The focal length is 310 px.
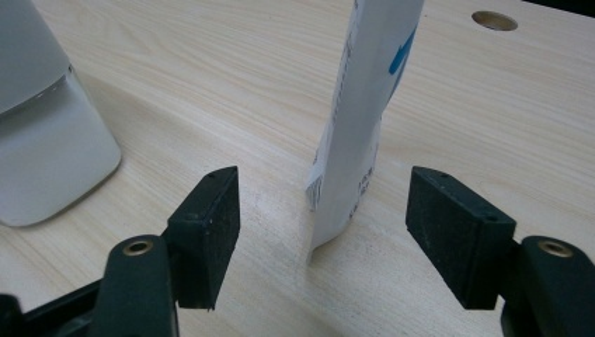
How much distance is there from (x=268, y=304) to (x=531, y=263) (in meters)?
0.113

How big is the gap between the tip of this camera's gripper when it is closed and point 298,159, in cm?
9.0

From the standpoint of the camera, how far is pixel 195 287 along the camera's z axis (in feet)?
0.231

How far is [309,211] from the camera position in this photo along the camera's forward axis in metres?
0.177

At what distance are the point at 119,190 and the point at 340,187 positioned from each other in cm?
13.6

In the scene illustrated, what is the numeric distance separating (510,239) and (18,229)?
0.219 m

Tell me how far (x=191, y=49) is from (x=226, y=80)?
61 mm

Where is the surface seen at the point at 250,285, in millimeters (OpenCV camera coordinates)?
(-23, 58, 149)

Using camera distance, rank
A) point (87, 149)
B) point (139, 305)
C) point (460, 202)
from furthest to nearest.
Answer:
point (87, 149), point (460, 202), point (139, 305)

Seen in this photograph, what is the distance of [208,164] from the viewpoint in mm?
195

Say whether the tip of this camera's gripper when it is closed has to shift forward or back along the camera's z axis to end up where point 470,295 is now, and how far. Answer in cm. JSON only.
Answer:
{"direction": "back", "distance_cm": 4.0}

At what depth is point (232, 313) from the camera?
0.462ft

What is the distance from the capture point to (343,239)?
6.57 inches

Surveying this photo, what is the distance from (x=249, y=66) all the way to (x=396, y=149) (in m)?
0.144

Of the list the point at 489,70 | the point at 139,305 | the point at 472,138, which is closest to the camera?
the point at 139,305

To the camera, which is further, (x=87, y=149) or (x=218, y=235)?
(x=87, y=149)

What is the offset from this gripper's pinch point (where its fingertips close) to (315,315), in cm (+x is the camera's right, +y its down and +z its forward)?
(0.0, 6.2, 3.0)

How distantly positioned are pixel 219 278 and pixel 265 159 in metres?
0.127

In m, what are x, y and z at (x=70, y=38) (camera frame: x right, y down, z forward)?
(-0.212, -0.121, 0.284)

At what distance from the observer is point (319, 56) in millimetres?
280

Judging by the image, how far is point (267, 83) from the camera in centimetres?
25.2

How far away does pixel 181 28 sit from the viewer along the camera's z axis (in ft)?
0.994

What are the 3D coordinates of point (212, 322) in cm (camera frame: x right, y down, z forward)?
(-3.8, 7.0, 13.8)

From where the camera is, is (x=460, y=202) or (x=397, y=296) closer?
(x=460, y=202)

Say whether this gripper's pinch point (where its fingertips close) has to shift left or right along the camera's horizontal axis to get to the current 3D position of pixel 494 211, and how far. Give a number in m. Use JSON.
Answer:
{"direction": "right", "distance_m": 0.038}

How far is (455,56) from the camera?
0.292m

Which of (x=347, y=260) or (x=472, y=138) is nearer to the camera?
(x=347, y=260)
